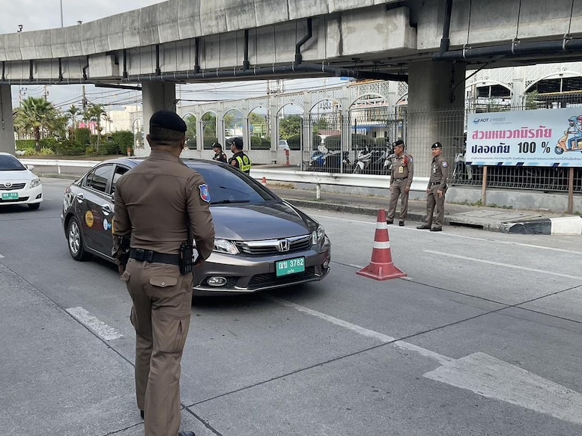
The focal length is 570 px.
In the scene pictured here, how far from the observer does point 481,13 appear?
42.6 ft

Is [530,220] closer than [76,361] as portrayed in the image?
No

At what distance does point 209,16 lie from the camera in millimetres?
19282

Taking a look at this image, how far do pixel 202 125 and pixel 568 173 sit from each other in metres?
39.4

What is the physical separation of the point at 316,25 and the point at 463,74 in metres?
4.64

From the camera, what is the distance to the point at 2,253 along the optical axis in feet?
28.9

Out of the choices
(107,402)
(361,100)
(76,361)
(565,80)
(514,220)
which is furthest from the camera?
(361,100)

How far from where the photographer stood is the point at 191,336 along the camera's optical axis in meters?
5.10

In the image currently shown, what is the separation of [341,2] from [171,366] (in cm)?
1358

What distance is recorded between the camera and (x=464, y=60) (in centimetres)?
1417

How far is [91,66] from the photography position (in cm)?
2600

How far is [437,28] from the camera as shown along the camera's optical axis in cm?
1384

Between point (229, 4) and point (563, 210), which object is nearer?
point (563, 210)

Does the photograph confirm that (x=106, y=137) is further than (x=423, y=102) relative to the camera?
Yes

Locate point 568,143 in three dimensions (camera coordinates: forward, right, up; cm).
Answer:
(1263, 619, 167)

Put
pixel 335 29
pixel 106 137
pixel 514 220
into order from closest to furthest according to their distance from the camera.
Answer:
1. pixel 514 220
2. pixel 335 29
3. pixel 106 137

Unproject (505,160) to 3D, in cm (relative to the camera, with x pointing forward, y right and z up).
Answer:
(1392, 527, 141)

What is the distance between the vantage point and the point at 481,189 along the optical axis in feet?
48.1

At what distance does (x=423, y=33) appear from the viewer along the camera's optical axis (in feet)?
46.4

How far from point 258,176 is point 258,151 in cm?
2246

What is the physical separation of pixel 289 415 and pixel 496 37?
37.8 ft

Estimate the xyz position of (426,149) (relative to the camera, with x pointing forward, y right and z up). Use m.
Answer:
(16.14, 3.84, 1.95)

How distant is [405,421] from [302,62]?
15190mm
